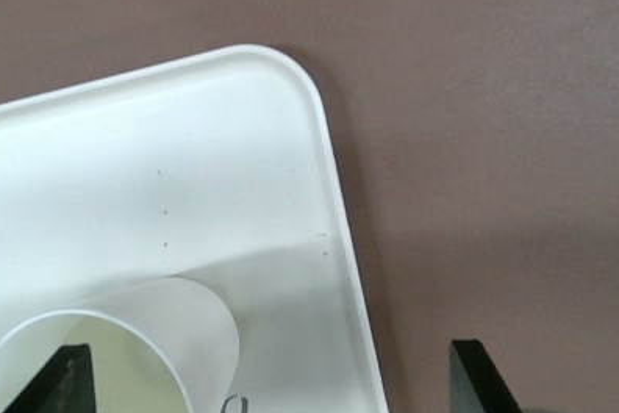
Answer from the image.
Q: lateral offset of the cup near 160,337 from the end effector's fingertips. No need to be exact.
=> 4 cm to the left, approximately.
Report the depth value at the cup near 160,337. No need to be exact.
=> 20 cm or so.
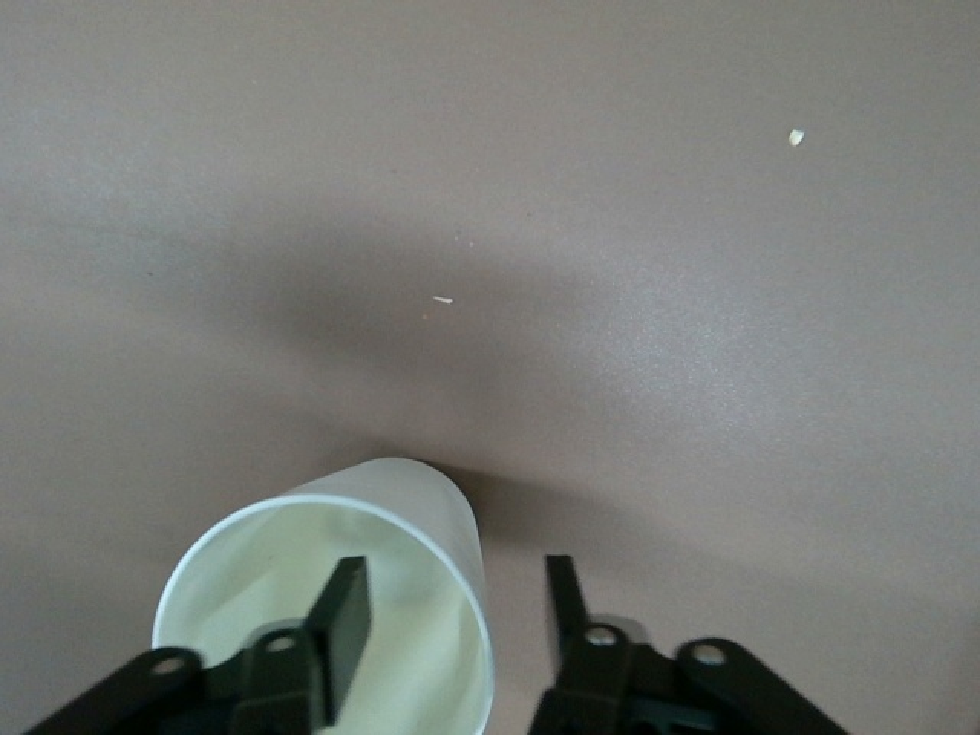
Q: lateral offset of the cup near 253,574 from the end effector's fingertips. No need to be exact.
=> 5 cm to the left, approximately.
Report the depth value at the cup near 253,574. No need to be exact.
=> 16 cm or so.
